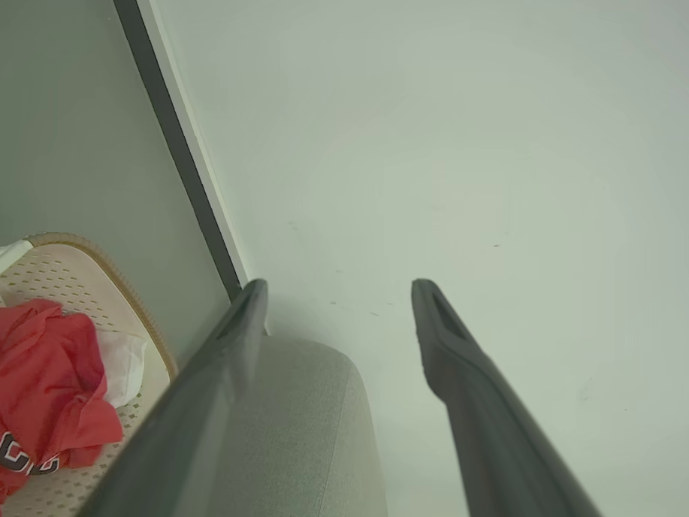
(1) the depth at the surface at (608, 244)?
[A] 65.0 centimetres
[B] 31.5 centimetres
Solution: [A]
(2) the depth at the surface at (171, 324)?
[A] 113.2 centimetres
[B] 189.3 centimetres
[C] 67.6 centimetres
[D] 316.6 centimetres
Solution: [C]
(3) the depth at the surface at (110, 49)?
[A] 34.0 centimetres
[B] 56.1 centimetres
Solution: [B]
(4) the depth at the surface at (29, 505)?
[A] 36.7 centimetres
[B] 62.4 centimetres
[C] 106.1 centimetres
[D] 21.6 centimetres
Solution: [A]
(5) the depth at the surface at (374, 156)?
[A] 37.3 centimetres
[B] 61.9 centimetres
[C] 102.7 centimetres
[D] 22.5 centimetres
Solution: [B]
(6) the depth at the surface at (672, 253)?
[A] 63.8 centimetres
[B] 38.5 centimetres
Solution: [A]
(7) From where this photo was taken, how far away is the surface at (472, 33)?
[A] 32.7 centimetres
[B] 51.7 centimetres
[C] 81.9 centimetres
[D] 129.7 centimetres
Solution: [B]
